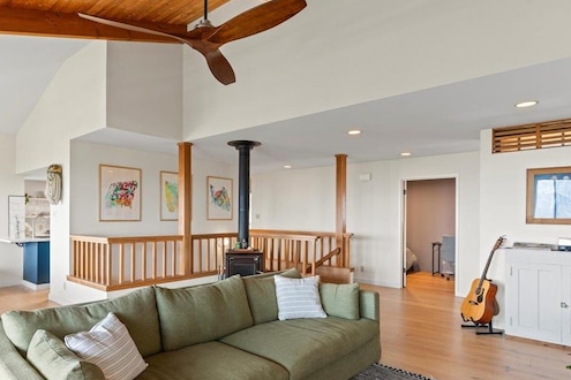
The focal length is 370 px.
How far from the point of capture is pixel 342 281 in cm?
617

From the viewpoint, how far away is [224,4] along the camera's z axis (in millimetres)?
5051

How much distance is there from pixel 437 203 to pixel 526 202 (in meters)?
3.98

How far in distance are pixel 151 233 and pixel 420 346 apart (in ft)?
14.9

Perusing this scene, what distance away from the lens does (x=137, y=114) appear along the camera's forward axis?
488cm

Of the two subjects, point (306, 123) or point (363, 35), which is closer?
point (363, 35)

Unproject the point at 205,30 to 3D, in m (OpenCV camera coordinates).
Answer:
(-0.58, -1.15, 2.67)

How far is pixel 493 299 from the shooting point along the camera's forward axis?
14.1 feet

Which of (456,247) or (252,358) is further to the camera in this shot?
(456,247)

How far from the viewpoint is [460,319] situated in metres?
4.70

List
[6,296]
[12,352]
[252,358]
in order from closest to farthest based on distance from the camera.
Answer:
[12,352] → [252,358] → [6,296]

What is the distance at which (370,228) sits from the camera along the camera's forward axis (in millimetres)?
7277

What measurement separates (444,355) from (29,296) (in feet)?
19.7

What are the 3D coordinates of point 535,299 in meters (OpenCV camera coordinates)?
(2.65, 1.18, 4.06)

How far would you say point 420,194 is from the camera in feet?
28.0

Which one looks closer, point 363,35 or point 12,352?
point 12,352

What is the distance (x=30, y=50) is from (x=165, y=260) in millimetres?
3418

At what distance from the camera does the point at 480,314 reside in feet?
13.9

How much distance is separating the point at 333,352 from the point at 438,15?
2.81m

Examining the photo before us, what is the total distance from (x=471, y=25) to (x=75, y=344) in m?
3.49

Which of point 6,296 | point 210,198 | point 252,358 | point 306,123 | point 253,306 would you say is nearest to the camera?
point 252,358

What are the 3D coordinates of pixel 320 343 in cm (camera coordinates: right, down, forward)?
(23, 105, 246)

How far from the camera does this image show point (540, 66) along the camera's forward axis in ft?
9.28
